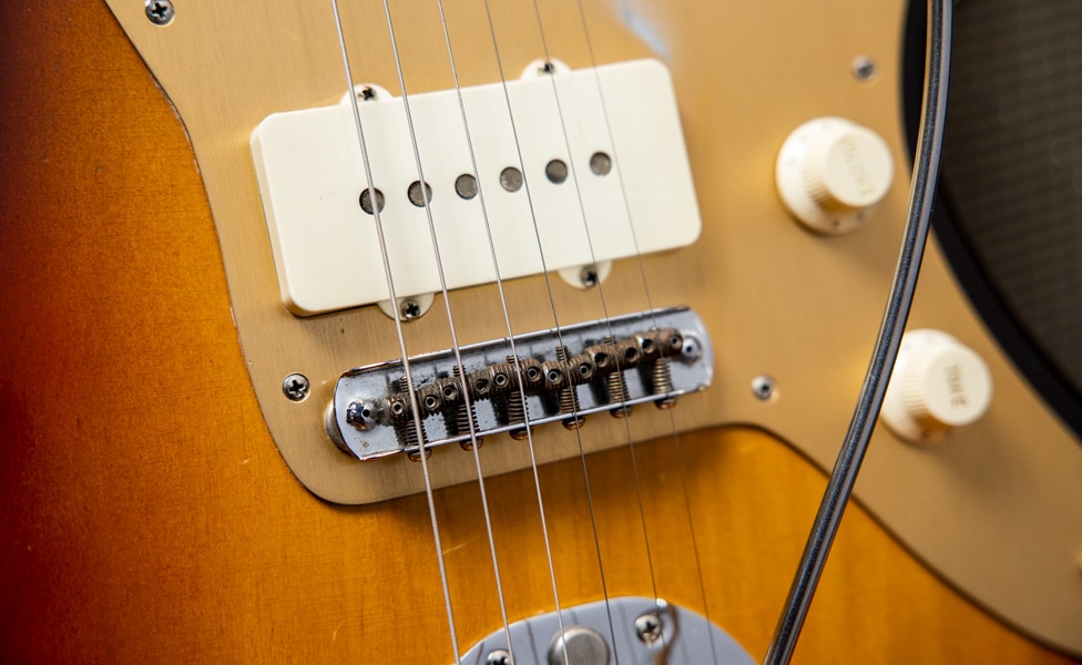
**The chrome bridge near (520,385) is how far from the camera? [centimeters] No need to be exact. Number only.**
29

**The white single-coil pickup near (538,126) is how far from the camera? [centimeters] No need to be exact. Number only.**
31

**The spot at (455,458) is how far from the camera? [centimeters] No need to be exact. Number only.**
30

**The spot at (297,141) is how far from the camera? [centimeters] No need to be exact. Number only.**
29

